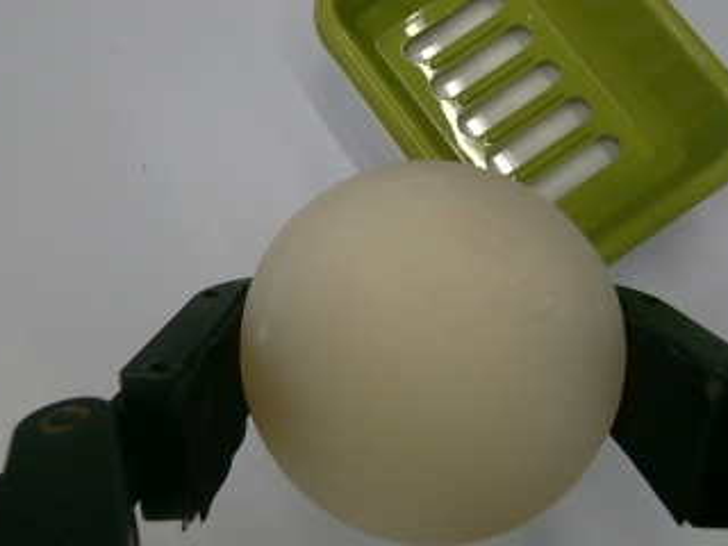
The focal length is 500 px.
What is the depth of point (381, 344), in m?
0.074
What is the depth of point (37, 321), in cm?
18.8
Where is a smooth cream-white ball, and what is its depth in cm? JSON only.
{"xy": [435, 328], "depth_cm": 7.3}
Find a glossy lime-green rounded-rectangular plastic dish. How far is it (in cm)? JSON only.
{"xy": [572, 94], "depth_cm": 17.3}
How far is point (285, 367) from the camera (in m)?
0.077
